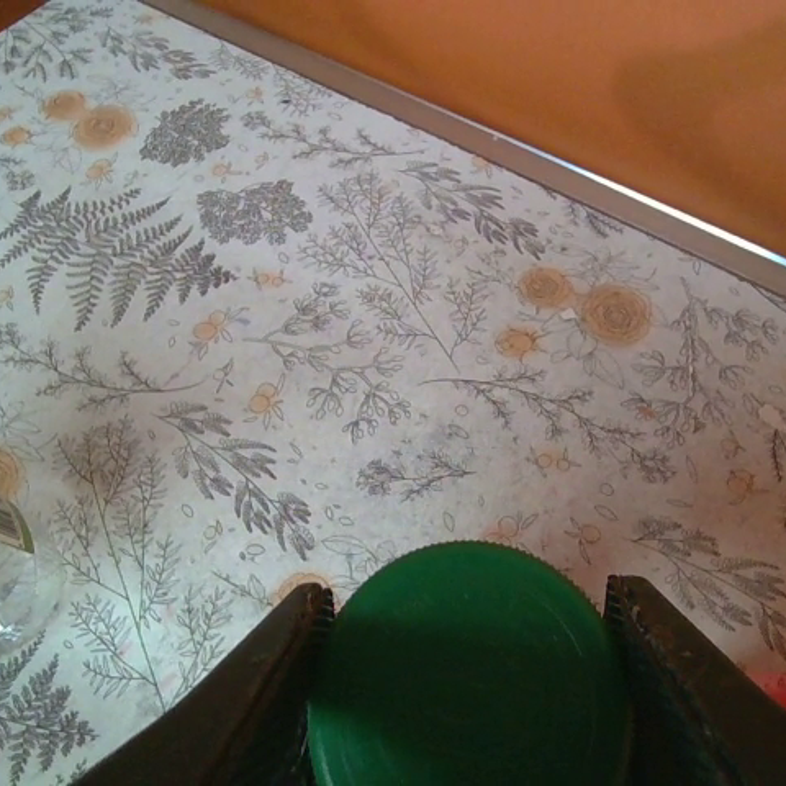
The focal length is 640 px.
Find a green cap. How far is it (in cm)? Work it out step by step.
Location: (470, 670)
Edges: (321, 664), (619, 664)
Apparent size = 619 - 321 = 298 px
Real size ≈ 3.6 cm
Depth = focal length × real size / apparent size = 640 × 3.6 / 298 = 7.7 cm
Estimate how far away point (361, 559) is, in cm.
28.4
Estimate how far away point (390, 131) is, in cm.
41.3
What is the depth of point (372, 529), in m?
0.290
